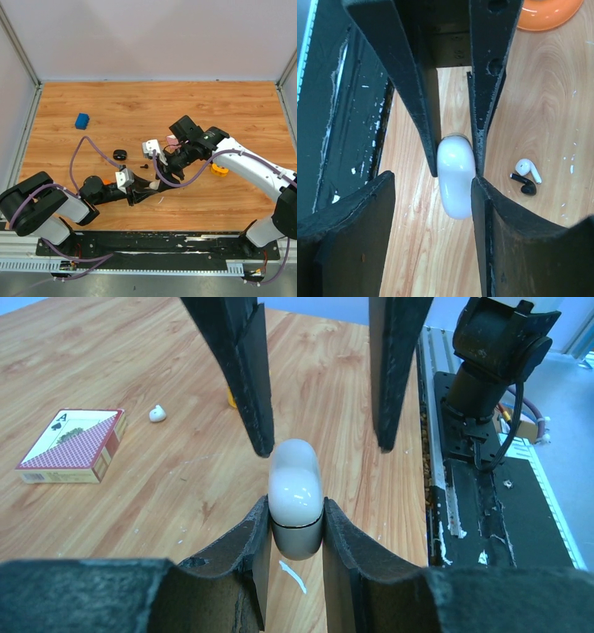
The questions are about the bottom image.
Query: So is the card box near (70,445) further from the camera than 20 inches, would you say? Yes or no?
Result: no
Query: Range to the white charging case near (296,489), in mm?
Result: around 115 millimetres
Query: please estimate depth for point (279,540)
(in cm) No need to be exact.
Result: around 12 centimetres
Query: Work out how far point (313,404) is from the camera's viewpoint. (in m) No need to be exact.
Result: around 0.41 metres
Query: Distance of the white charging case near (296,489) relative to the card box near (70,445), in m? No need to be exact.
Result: around 0.29 metres
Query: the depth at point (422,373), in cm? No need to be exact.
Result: around 51 centimetres
